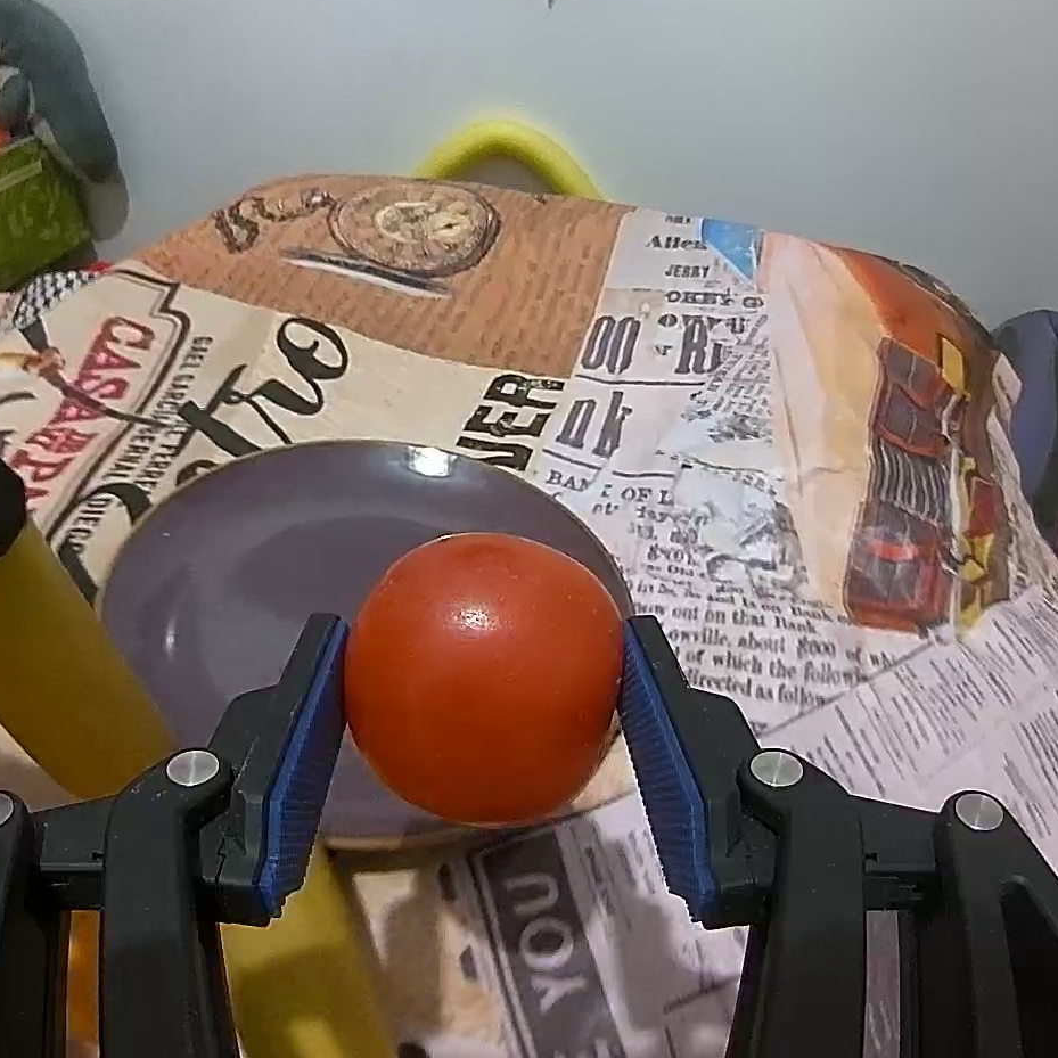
Given the plate and the red tomato, the farther one from the lens is the plate.
To fit around the red tomato, the fingers should spread 4.3 centimetres.
